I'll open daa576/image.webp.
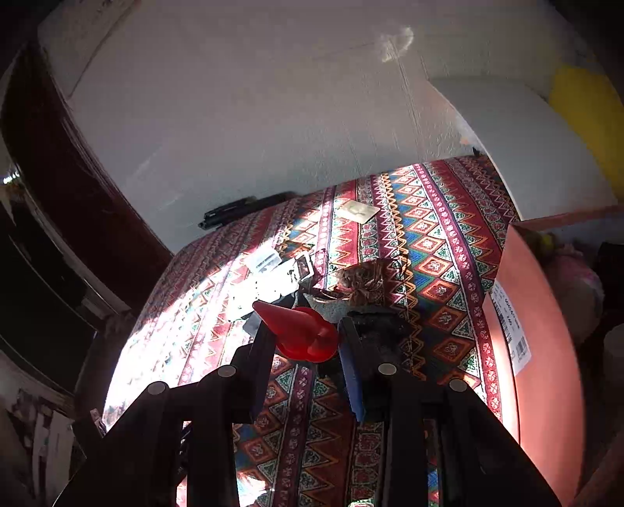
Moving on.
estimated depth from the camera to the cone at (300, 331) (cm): 11
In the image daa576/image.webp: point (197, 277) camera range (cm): 53
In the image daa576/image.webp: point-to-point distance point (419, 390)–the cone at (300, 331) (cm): 6
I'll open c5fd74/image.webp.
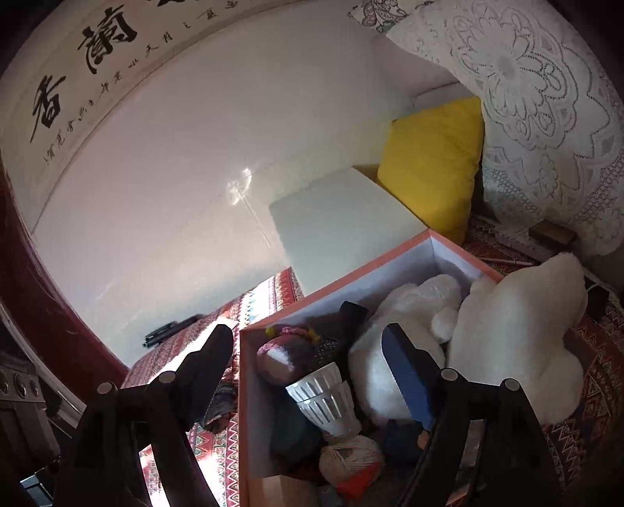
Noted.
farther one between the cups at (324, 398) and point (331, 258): point (331, 258)
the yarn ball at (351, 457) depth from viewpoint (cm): 17
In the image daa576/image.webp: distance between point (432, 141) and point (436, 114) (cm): 8
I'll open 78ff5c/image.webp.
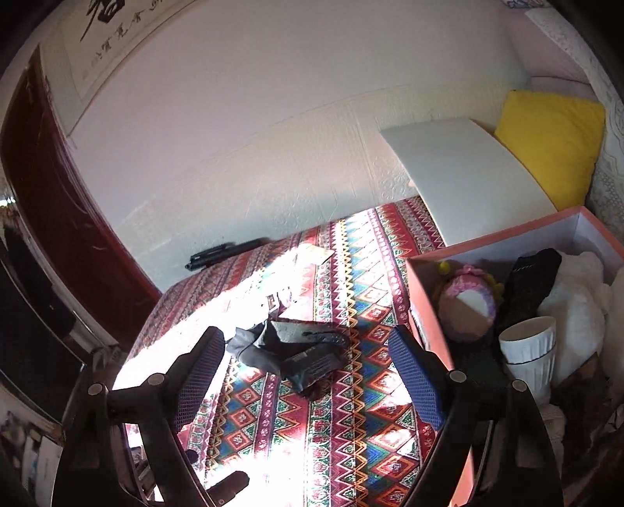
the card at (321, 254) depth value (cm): 54
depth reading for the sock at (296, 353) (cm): 34
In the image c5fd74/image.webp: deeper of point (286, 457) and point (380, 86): point (380, 86)
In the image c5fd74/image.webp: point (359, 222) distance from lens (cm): 56
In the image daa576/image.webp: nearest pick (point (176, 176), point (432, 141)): point (432, 141)
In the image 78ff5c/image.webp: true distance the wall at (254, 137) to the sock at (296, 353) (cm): 57
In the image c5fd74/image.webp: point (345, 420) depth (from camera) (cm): 21
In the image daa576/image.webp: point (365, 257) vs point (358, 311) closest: point (358, 311)
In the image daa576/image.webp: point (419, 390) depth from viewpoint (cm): 6
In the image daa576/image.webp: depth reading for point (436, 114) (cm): 45
